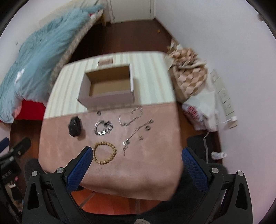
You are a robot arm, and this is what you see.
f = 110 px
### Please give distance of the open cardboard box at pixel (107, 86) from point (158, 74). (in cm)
20.8 centimeters.

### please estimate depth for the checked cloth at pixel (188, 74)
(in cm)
70.5 centimeters.

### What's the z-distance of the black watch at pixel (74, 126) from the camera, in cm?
29.1 centimeters.

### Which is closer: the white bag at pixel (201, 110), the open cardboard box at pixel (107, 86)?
The open cardboard box.

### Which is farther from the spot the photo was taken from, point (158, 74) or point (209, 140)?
Point (209, 140).

